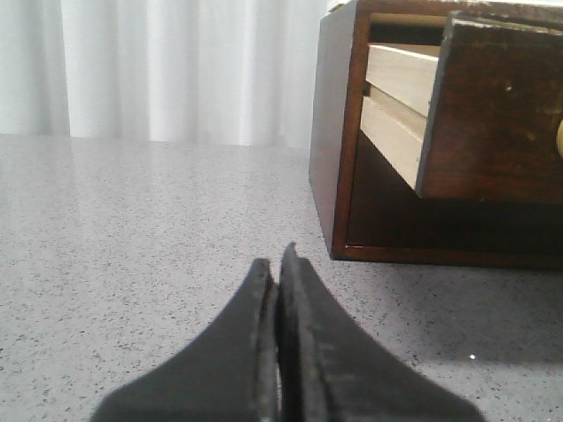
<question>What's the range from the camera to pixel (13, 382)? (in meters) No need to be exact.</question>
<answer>Close to 0.23 metres.</answer>
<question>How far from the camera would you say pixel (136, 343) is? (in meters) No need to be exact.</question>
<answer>Depth: 0.27 metres.</answer>
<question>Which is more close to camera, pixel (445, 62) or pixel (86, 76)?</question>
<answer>pixel (445, 62)</answer>
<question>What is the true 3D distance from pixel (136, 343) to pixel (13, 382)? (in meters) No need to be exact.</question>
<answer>Looks like 0.06 metres.</answer>
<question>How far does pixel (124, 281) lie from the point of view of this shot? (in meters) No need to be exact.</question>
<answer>It's roughly 0.33 metres from the lens.</answer>
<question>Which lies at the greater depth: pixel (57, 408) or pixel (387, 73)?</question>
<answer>I think pixel (387, 73).</answer>
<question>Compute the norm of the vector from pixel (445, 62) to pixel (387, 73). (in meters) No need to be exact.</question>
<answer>About 0.10 metres apart.</answer>
